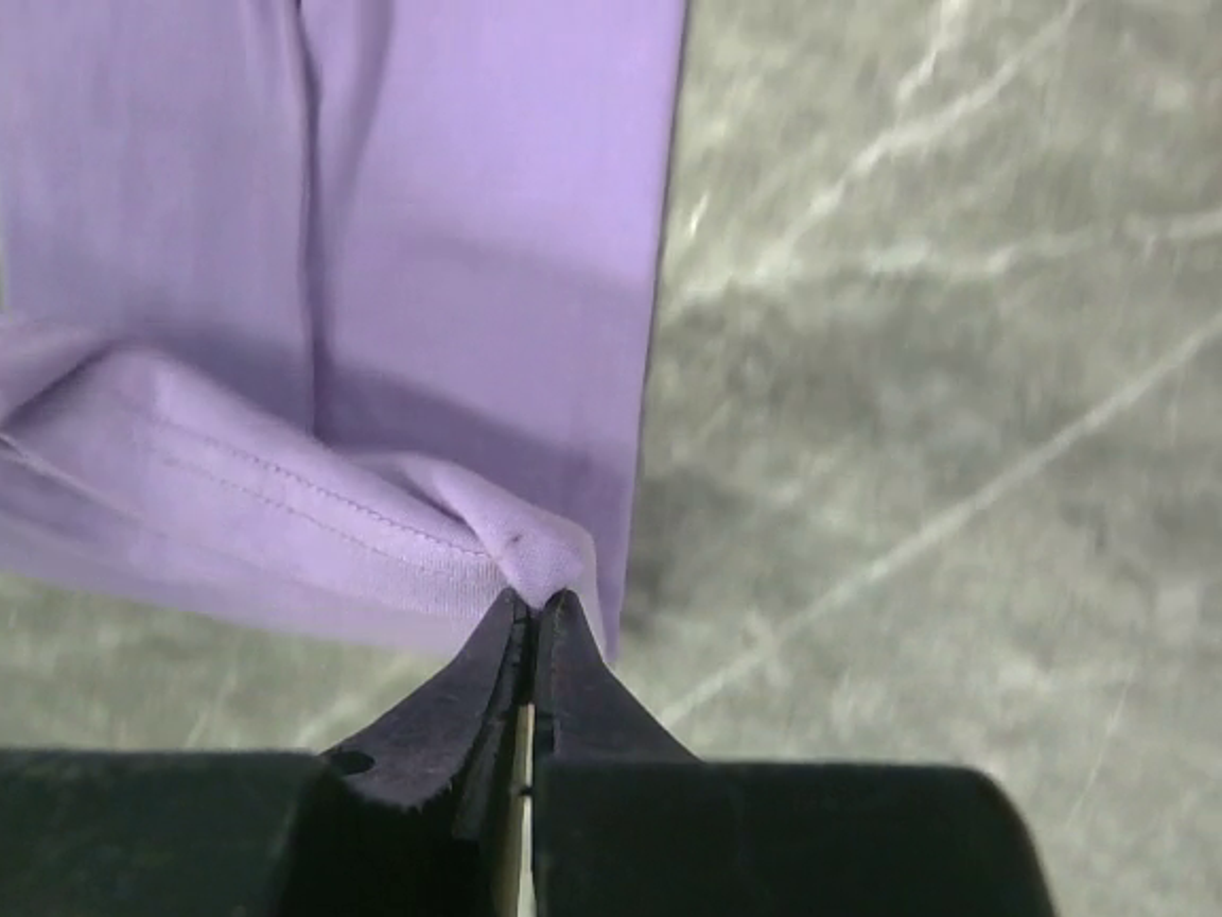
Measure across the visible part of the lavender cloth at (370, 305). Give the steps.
Real size ≈ 22.2 cm
Opposite edges: (5, 268), (649, 334)
Size in the image = sqrt((649 - 5)^2 + (334 - 268)^2) = 647 px
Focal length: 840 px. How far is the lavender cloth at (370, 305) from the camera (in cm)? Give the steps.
Distance = focal length * real size / size in the image = 840 * 22.2 / 647 = 28.8 cm
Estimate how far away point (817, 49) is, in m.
0.232
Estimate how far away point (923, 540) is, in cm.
27.5
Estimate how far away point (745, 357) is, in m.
0.263
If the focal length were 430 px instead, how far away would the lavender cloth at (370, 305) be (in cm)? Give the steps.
Distance = focal length * real size / size in the image = 430 * 22.2 / 647 = 14.8 cm
